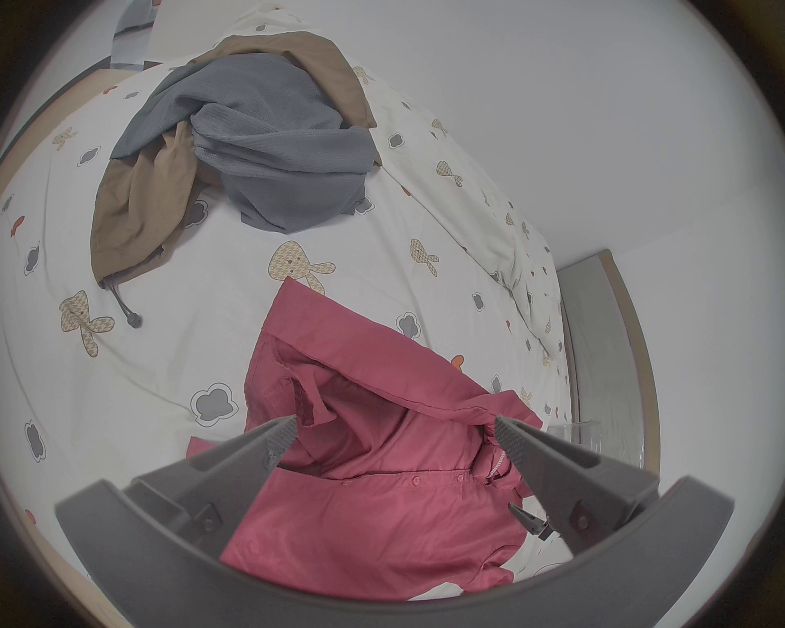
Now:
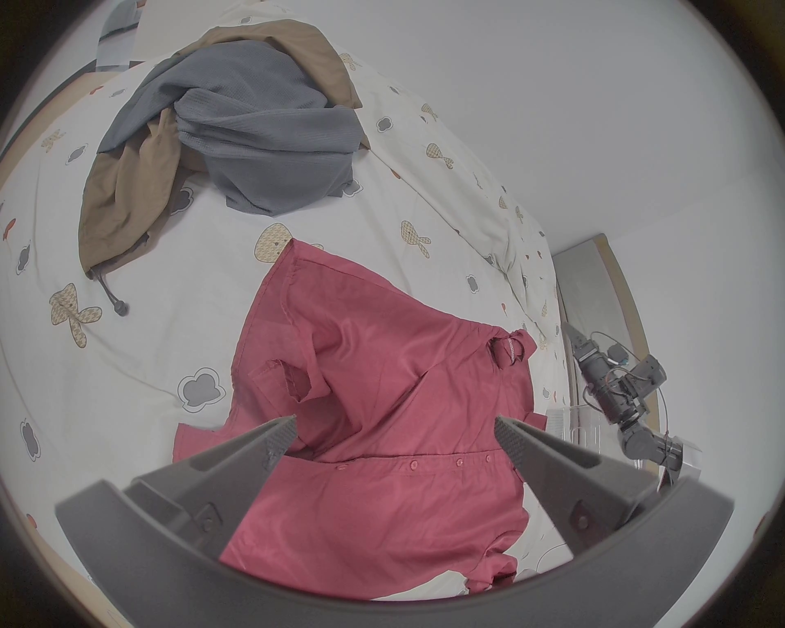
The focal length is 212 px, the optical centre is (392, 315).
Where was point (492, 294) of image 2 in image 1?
[497, 311]
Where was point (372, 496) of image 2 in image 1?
[376, 510]
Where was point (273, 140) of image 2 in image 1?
[290, 160]
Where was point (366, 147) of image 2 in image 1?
[378, 164]
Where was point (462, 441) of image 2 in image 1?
[464, 458]
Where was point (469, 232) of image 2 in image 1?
[476, 250]
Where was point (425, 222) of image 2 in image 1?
[433, 239]
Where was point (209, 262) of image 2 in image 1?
[223, 278]
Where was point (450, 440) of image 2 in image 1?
[452, 456]
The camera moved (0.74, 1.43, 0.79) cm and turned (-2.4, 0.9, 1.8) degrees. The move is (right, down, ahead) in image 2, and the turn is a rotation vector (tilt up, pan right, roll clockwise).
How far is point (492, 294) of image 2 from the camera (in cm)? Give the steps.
Same point in image 1: (497, 311)
Lens distortion: small
Corrected for the turn = (497, 311) rotated by (2.4, -0.9, -1.8) degrees = (493, 299)
Parallax in y = 299 - 294 = 5 px, too small to triangulate
Estimated depth ~ 51.9 cm
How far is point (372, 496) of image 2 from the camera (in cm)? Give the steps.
Same point in image 1: (376, 510)
Lens distortion: too large to triangulate
Estimated depth ~ 19.6 cm
